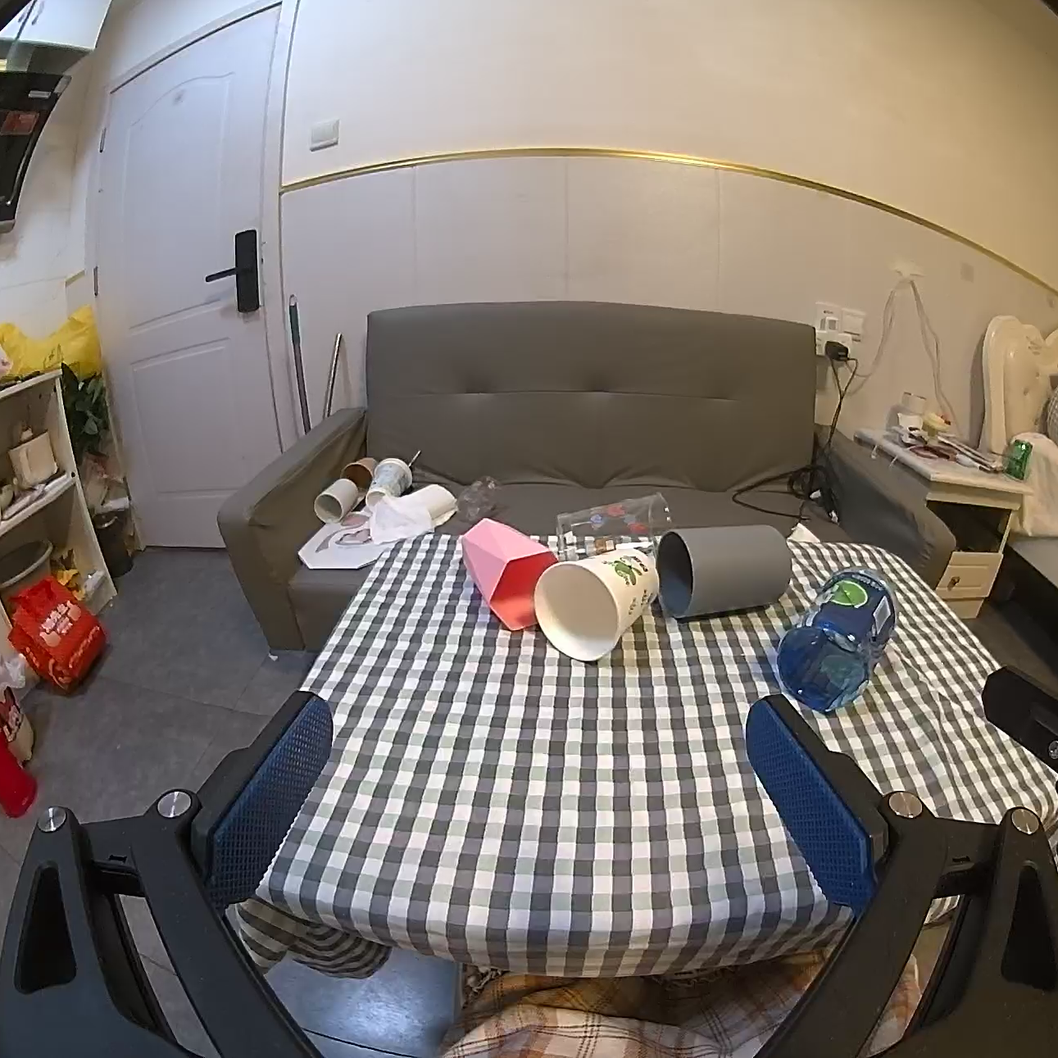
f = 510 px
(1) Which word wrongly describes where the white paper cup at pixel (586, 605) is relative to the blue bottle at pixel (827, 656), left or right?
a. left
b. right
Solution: b
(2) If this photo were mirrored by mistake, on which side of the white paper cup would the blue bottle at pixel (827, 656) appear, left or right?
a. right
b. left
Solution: b
